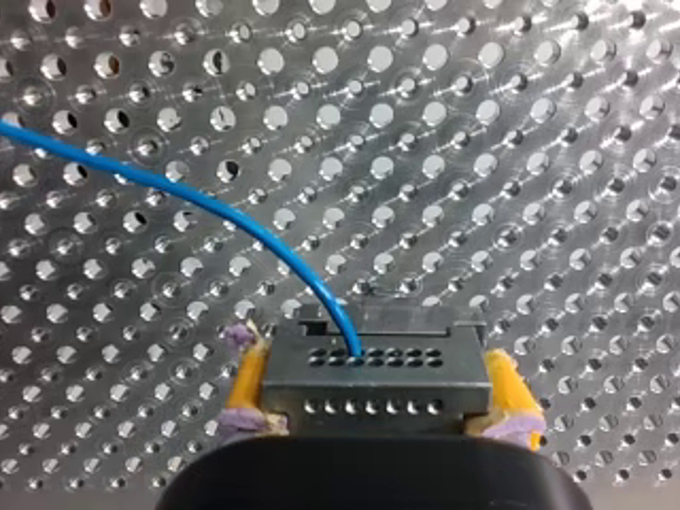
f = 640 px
Camera distance of point (500, 79)? -> 0.235 m
How far from point (559, 239) is point (613, 336)? -> 0.052 m
Range to point (621, 298)? -> 0.262 m
Find the depth of point (215, 226). -> 0.262 m
Report the depth difference of point (41, 409) with respect to point (559, 239). -> 0.043 m
